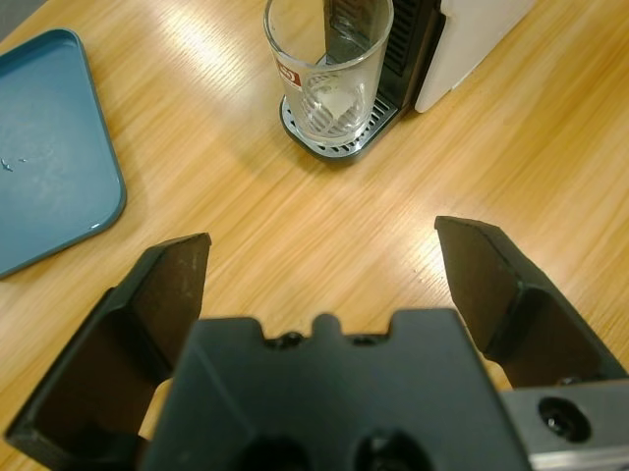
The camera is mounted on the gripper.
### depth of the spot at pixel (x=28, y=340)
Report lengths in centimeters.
The spot at pixel (x=28, y=340) sits about 25 cm away.

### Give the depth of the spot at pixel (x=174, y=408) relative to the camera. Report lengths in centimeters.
Its depth is about 4 cm.

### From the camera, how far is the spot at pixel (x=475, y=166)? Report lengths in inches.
I'd estimate 10 in.

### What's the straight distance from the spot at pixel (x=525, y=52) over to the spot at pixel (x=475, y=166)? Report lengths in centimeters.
It comes to 13 cm.

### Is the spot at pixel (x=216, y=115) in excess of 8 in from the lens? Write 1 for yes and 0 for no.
1

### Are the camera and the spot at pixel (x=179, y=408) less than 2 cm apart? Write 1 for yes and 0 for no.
0

